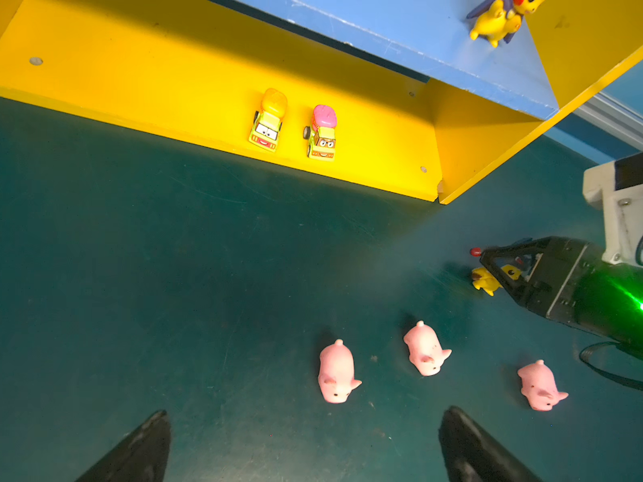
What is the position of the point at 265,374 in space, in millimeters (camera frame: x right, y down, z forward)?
(-48, 108, 222)

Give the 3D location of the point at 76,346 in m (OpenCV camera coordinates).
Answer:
(-0.181, 0.073, 0.184)

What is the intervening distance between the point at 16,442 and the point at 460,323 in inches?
15.46

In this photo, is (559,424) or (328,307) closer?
(328,307)

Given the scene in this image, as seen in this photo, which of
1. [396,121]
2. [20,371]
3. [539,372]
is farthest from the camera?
[396,121]

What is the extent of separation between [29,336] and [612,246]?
1.452 feet

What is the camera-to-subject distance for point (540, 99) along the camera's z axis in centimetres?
24.9

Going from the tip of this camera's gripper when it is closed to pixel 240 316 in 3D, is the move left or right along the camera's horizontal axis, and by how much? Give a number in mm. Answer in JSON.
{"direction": "left", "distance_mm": 67}

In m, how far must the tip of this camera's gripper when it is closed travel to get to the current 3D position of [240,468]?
0.156

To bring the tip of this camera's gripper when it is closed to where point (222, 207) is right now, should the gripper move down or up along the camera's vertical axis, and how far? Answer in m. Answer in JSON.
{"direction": "up", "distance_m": 0.086}

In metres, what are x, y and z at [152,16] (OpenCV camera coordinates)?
(-0.187, -0.230, 0.304)

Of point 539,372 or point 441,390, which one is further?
point 539,372

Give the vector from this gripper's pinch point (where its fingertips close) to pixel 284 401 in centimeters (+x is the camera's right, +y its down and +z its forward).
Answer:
(-2.6, 7.0, 12.9)

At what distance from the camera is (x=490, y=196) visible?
1.365 feet

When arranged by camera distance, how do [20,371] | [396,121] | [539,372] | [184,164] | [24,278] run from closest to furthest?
1. [20,371]
2. [24,278]
3. [184,164]
4. [539,372]
5. [396,121]

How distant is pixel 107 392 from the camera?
7.10 inches

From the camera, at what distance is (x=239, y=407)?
0.206m

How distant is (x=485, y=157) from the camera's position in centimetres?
31.7

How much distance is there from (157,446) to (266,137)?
0.255 metres

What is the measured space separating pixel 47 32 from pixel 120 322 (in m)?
0.271

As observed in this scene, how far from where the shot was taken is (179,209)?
0.248 metres

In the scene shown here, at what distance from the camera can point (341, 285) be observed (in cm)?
27.8

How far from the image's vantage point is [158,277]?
8.67 inches

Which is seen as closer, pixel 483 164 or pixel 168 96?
pixel 168 96

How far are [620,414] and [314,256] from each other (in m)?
0.437

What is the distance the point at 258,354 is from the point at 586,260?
277mm

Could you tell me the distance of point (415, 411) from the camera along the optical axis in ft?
0.844
